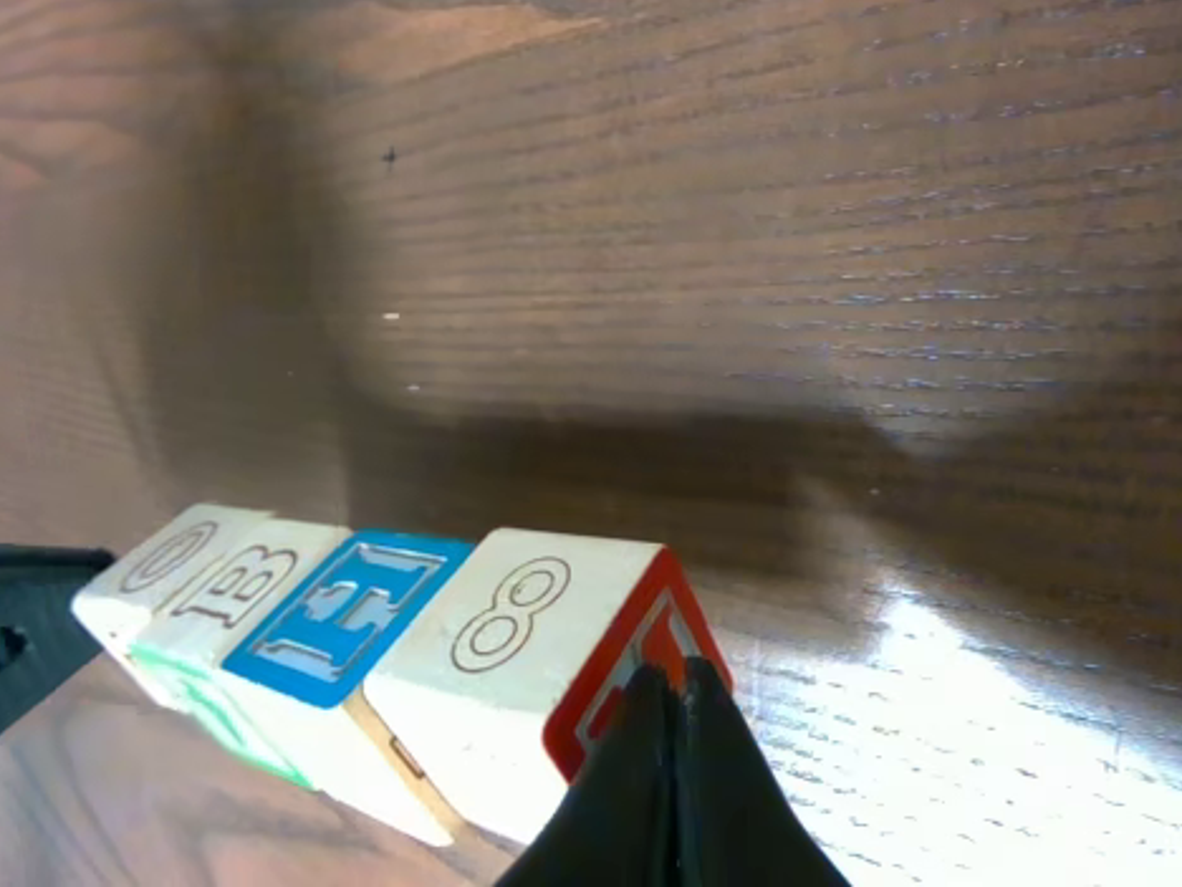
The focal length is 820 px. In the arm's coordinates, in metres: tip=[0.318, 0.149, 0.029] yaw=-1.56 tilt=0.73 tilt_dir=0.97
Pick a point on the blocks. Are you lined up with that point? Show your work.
Blocks: pixel (359, 620)
Where the gripper would land if lowered vertically: (806, 648)
Gap right in the picture ≈ -0.044 m
Gap up in the picture ≈ 0.007 m
Picture right, in the arm's axes = (cos(yaw), sin(yaw)) = (cos(-1.56), sin(-1.56)) = (0.011, -1.000)
Picture up, in the arm's axes = (-sin(yaw), cos(yaw)) = (1.000, 0.011)
Move = gap right × picture right + gap up × picture up = -0.044 × (0.011, -1.000) + 0.007 × (1.000, 0.011) = (0.007, 0.044) m
Target = tip + move = (0.318, 0.149) + (0.007, 0.044) = (0.325, 0.193) m
Length of the move = √(0.007² + 0.044²) = 0.045 m
Lined up (within 0.02 m)? 0.045 ≥ 0.02, so no
